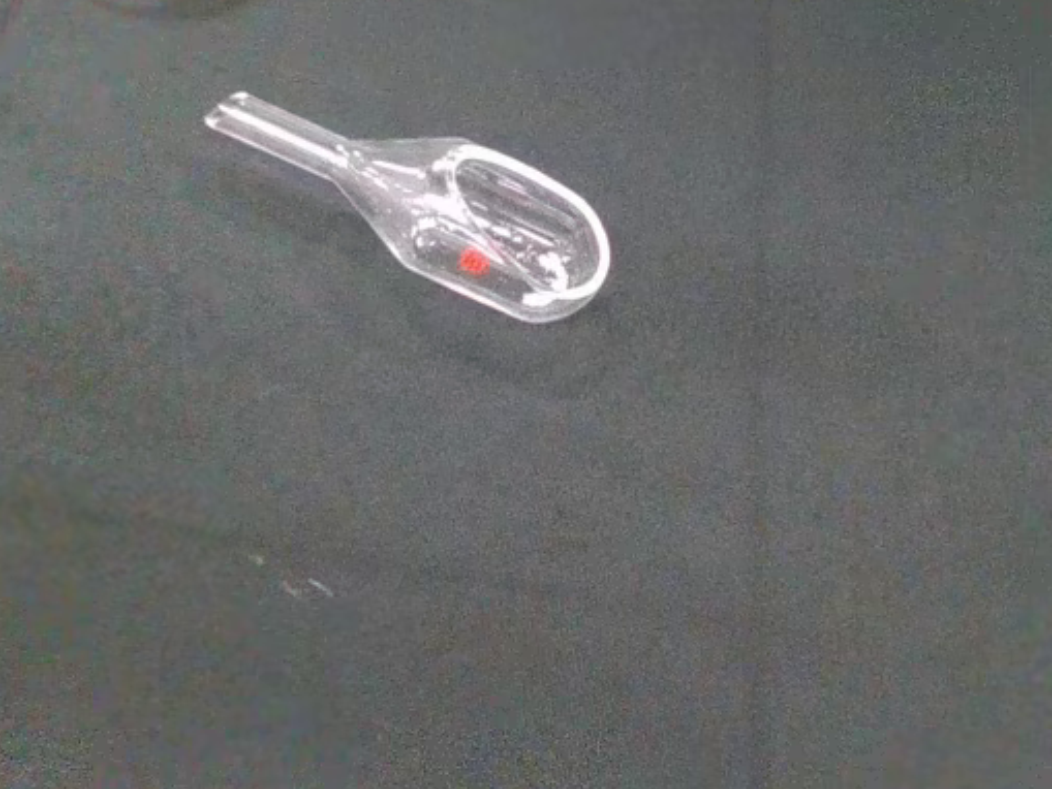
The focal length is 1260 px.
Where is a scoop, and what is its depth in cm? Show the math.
Location: (457, 217)
Opposite edges: (222, 101), (604, 282)
Span in pixels = sqrt((604 - 222)^2 + (282 - 101)^2) = 423 px
True span ≈ 11.0 cm
Depth = focal length * true span / span in pixels = 1260 * 11.0 / 423 = 32.8 cm
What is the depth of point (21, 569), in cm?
25.8
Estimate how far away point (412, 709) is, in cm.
26.3
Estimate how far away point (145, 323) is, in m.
0.30
